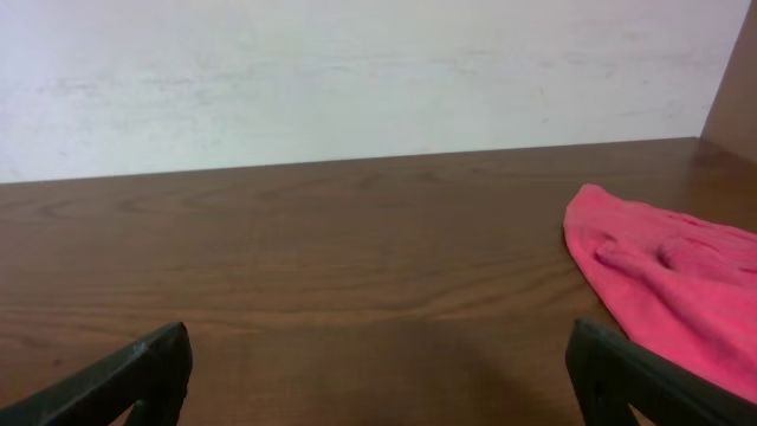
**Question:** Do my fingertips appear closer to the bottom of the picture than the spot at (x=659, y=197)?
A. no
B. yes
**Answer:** B

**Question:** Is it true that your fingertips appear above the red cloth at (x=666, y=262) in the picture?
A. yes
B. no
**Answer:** B

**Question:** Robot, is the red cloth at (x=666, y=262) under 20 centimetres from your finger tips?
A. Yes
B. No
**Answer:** B

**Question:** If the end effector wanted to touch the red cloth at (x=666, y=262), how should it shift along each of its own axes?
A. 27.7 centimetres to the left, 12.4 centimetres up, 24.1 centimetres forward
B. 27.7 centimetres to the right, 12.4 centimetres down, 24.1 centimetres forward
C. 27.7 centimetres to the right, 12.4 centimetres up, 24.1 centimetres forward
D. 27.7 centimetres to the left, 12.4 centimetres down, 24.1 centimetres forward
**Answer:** B

